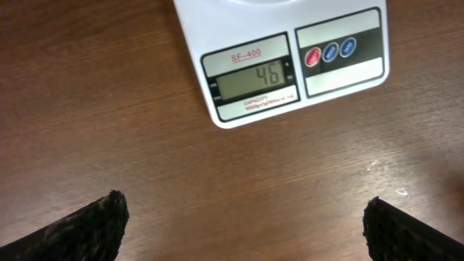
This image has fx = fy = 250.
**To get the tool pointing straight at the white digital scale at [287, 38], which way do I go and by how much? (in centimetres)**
2.8 right, then 4.4 up

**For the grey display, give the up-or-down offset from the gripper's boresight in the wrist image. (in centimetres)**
1.6 up

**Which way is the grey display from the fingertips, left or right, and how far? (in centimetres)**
1.0 right

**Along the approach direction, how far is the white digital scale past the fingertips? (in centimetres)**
12.8

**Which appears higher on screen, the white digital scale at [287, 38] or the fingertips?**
the white digital scale at [287, 38]

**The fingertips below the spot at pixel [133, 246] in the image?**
no

